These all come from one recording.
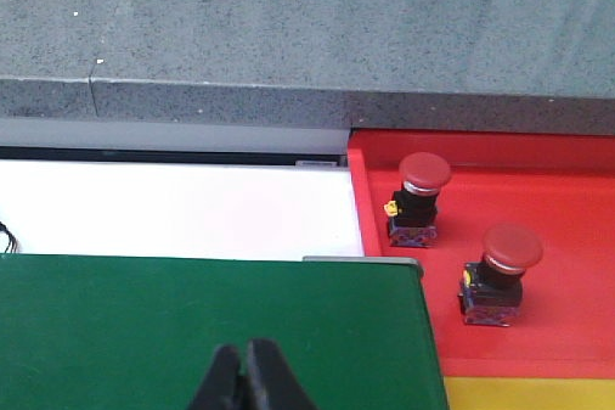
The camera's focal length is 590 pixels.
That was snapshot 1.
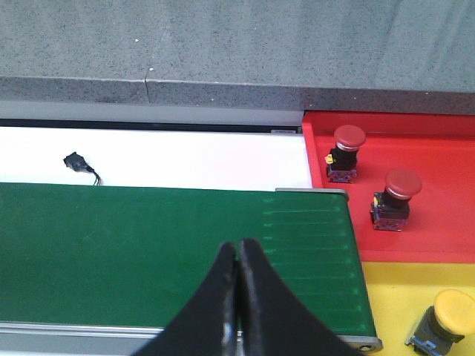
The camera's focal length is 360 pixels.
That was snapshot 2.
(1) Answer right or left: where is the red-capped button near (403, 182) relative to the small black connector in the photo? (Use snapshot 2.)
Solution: right
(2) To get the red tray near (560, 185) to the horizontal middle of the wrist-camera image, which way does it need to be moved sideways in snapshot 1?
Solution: left
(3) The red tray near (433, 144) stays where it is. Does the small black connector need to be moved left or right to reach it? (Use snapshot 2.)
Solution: right
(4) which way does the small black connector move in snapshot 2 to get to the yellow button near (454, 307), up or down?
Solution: down
